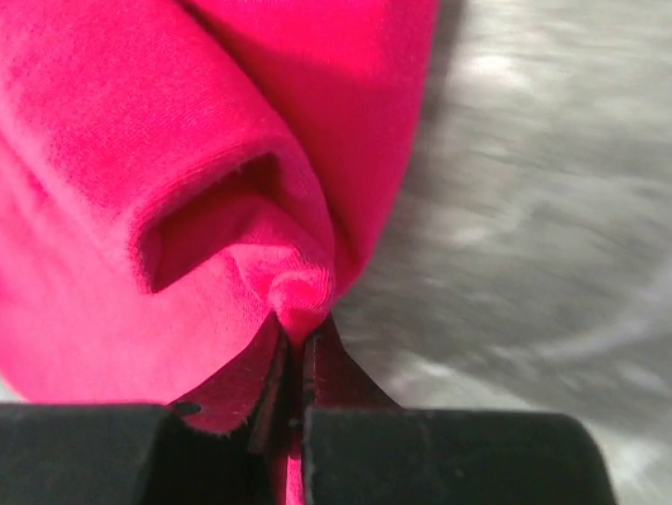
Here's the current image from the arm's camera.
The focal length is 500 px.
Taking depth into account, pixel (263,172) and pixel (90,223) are 4.0 cm apart.
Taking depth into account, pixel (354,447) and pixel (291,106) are 9.7 cm apart.
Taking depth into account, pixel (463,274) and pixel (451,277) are 0.4 cm apart.
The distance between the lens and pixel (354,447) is 3.2 cm.
